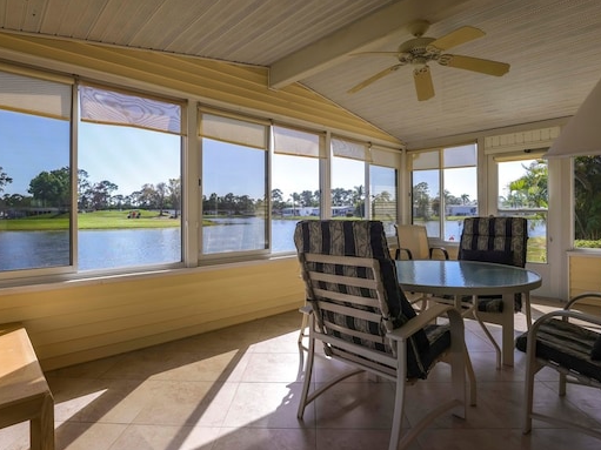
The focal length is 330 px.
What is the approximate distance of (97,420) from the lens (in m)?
1.95

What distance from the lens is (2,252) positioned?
2379 millimetres

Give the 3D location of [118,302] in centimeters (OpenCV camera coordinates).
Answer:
(-153, 65, 280)

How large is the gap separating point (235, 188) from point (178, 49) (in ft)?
4.73

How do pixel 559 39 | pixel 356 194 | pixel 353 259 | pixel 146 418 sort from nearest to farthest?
pixel 353 259 → pixel 146 418 → pixel 559 39 → pixel 356 194

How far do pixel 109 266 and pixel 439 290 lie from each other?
2.62 metres

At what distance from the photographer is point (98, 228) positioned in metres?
2.80

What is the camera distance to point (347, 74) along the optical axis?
379 cm

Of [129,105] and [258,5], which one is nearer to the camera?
[258,5]

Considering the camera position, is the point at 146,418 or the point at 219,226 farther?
the point at 219,226

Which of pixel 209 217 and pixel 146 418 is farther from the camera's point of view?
pixel 209 217

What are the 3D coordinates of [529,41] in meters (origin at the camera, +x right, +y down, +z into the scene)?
(1.98, -1.59, 2.90)

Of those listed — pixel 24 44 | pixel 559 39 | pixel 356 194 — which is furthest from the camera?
pixel 356 194

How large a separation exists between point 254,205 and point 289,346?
1630mm

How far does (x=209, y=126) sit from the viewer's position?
344 centimetres

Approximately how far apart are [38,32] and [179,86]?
108 cm

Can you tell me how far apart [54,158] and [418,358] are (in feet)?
9.50

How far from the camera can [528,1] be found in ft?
7.89

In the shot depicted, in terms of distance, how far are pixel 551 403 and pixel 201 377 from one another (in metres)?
2.31

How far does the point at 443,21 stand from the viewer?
2740mm

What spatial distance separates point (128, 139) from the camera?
9.68 feet

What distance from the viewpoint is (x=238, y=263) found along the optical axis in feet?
11.7

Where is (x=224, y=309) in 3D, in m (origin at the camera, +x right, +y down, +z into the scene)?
(-0.80, 0.88, 3.49)
